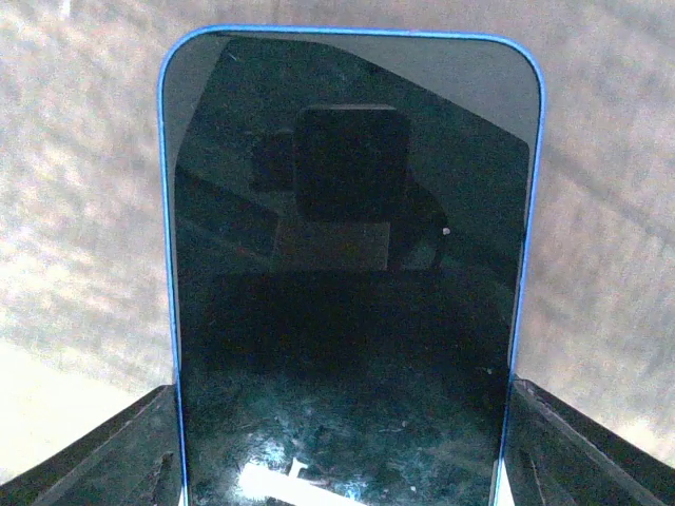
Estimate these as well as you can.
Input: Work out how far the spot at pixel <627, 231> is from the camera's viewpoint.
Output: 8.9 cm
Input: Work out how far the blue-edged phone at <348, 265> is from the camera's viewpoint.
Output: 8.2 cm
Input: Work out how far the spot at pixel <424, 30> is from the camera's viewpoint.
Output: 8.0 cm
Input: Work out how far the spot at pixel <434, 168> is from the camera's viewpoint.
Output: 7.9 cm
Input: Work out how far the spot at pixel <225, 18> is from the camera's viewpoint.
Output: 8.0 cm
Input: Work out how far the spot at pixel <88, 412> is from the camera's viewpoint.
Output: 9.9 cm
